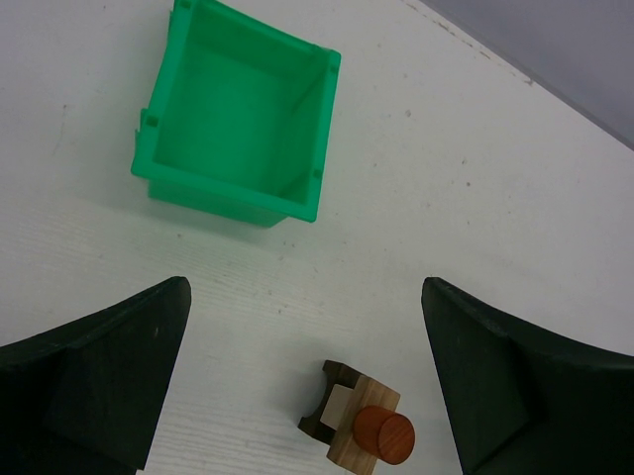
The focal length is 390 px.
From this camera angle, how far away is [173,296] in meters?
0.130

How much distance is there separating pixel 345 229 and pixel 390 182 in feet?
0.264

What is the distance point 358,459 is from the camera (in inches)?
10.29

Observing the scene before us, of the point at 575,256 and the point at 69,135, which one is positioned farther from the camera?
the point at 575,256

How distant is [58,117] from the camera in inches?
11.29

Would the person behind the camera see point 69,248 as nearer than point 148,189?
Yes

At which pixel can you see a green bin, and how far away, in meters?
(238, 129), 0.352 meters

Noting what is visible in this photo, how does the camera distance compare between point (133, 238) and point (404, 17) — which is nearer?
point (133, 238)

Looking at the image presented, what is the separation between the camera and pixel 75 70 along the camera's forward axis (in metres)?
0.299

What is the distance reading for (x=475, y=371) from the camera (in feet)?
0.324

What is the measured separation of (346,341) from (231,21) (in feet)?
0.953

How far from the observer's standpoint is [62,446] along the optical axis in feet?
0.249

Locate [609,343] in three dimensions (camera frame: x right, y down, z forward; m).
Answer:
(0.403, 0.145, 0.537)

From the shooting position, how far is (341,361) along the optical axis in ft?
1.110

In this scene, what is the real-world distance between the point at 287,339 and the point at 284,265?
62 mm

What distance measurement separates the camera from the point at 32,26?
11.51 inches

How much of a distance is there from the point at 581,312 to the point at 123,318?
590 mm

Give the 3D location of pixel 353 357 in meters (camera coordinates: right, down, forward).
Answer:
(0.026, 0.104, 0.344)
